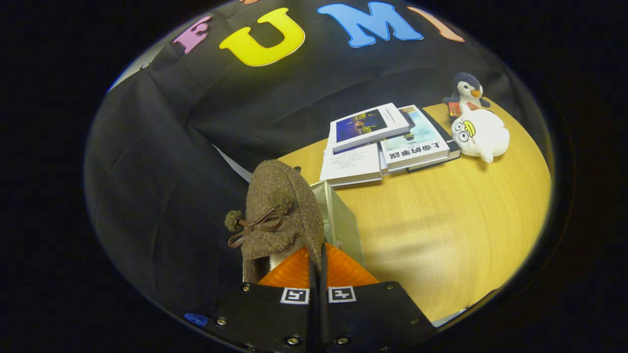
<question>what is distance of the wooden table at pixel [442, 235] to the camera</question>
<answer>Somewhere near 25.0 cm.</answer>
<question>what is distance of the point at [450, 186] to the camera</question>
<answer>Somewhere near 29.4 cm.</answer>
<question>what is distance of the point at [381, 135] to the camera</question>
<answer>Somewhere near 39.0 cm.</answer>
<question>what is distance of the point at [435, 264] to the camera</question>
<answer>Somewhere near 22.1 cm.</answer>
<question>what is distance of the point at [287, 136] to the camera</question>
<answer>Somewhere near 75.2 cm.</answer>
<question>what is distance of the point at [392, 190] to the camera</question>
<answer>Somewhere near 37.9 cm.</answer>
